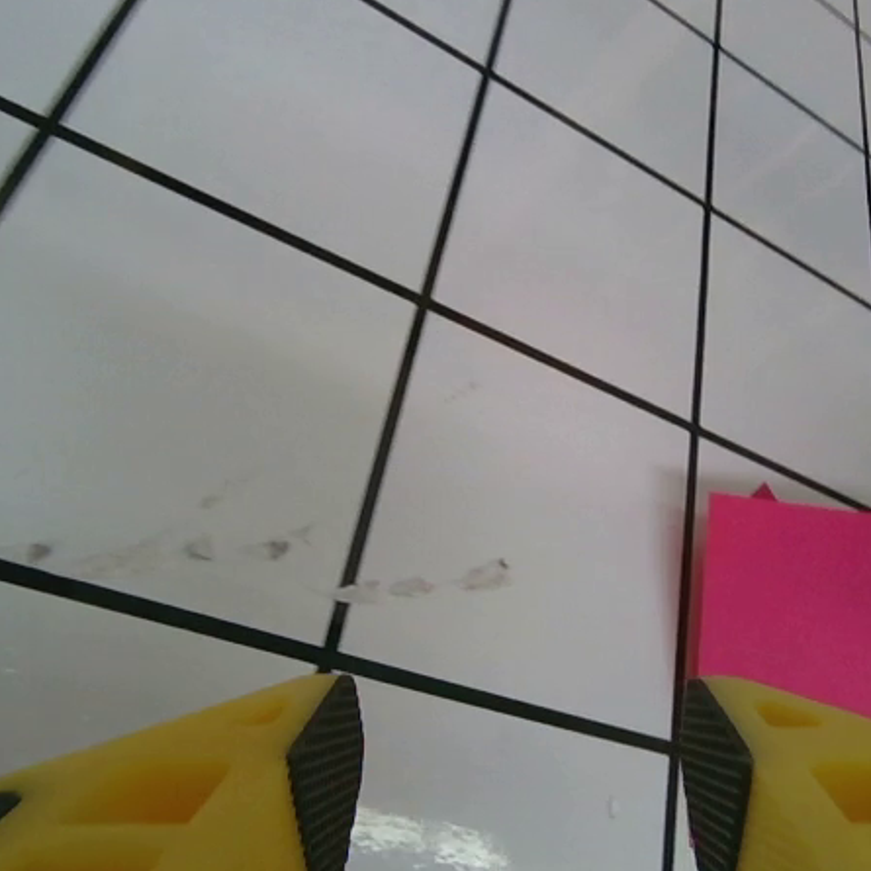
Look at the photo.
1. lateral delta fingertips to the pink paper at pixel (x=860, y=611)
I need it in centimetres. A rough figure will do.
Right 11 centimeters.
2. Depth estimate for the pink paper at pixel (x=860, y=611), please. I need it in centimetres. A rough figure will do.
24 centimeters.
